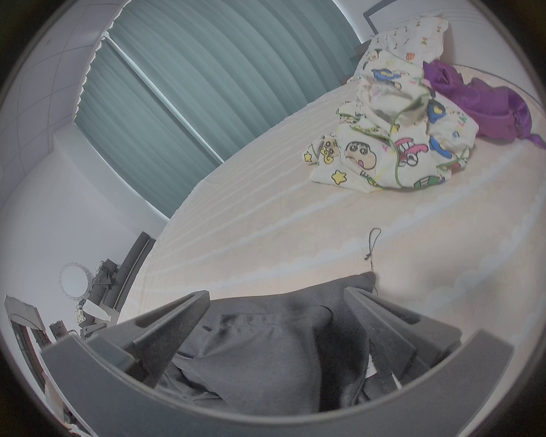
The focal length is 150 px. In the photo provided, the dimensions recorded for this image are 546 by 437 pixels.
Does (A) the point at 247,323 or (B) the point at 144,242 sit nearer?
(A) the point at 247,323

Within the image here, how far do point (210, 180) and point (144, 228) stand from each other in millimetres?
1808

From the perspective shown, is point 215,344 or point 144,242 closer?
point 215,344

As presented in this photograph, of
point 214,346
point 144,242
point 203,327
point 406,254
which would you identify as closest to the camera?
point 406,254

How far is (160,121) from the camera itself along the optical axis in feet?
3.867

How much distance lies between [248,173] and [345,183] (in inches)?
15.71

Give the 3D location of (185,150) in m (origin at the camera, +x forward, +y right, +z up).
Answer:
(1.453, -1.004, 0.778)

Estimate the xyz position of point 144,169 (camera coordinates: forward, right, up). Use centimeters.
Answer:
(157.6, -177.2, 67.1)

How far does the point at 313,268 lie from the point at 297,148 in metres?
0.353

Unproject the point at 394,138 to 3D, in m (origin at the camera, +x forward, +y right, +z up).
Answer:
(0.131, 0.147, 0.096)

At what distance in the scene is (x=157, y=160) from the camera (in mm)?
1512

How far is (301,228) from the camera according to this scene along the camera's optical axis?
19.6 centimetres

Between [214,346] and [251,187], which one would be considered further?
[251,187]

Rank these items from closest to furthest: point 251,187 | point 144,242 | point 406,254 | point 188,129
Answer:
1. point 406,254
2. point 251,187
3. point 188,129
4. point 144,242

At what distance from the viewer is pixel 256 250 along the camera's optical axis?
222mm

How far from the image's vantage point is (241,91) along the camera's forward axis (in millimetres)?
1052

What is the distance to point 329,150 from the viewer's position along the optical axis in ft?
0.711

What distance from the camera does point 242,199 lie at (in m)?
0.388

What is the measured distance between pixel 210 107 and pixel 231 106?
0.709ft

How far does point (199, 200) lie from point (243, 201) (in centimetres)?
53.3

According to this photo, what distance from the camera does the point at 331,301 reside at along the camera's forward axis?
0.351 ft

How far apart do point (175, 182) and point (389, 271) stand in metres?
2.253

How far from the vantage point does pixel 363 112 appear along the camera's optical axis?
8.02 inches
